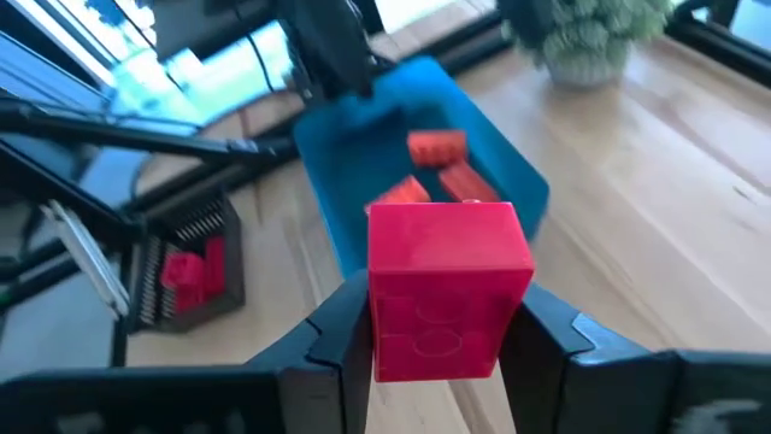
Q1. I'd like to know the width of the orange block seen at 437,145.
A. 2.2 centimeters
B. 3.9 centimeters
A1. B

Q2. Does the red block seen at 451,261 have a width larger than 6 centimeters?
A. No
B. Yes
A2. A

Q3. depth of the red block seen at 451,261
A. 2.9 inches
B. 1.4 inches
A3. A

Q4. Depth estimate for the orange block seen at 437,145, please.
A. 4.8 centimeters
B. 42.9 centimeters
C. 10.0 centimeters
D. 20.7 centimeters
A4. B

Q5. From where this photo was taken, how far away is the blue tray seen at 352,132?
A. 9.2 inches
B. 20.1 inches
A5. B

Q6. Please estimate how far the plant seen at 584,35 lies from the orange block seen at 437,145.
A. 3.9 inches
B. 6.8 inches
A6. B

